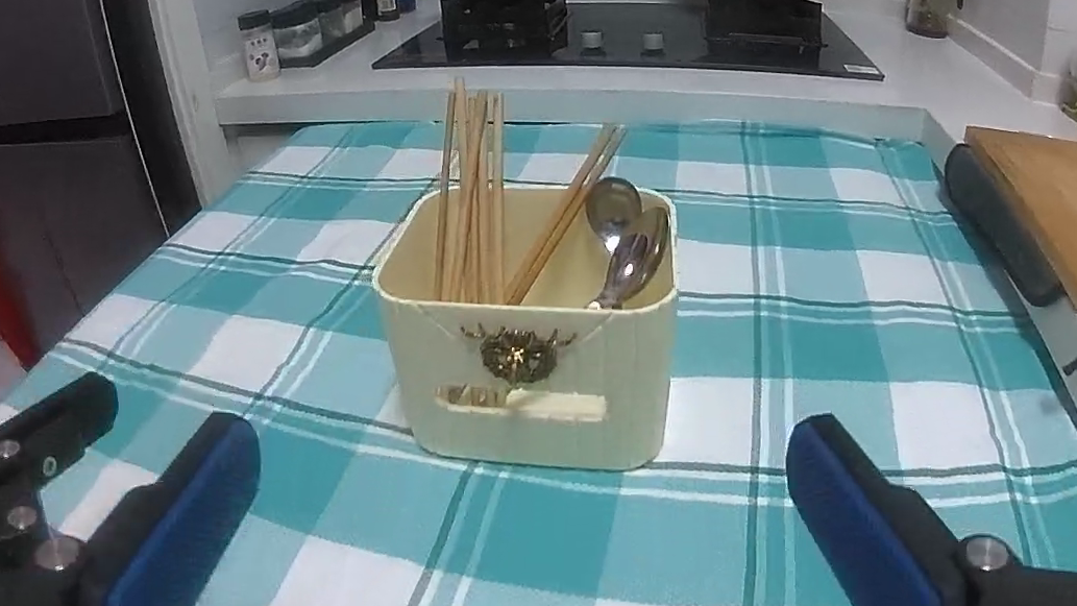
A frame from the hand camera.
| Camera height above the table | 310 millimetres |
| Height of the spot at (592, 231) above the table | 97 millimetres |
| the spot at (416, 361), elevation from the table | 79 millimetres |
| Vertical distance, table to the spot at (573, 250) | 80 millimetres |
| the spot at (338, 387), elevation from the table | 0 millimetres |
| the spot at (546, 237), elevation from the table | 97 millimetres |
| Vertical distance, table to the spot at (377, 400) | 0 millimetres |
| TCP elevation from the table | 213 millimetres |
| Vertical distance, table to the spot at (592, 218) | 107 millimetres |
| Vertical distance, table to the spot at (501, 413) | 45 millimetres |
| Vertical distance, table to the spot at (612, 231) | 101 millimetres |
